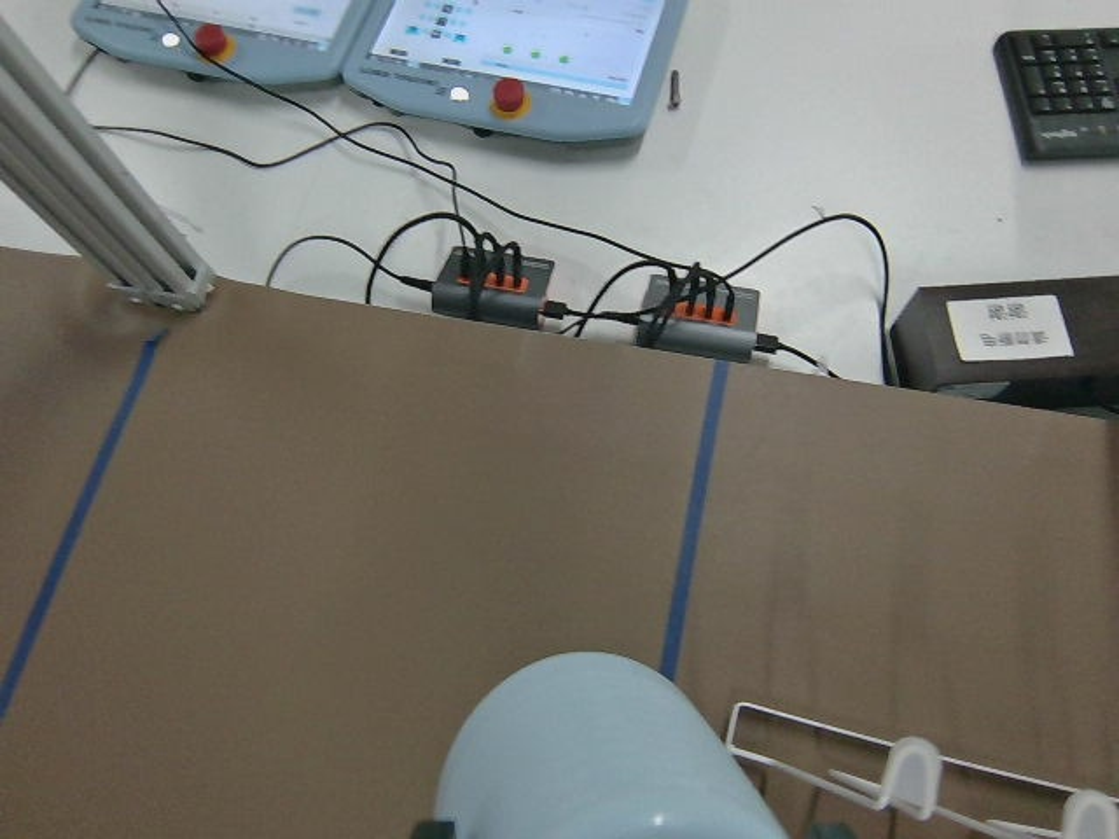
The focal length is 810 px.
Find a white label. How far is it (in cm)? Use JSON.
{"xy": [1007, 327], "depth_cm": 59.0}
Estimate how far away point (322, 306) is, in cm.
58.5
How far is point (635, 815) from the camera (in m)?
0.13
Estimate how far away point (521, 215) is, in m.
0.73
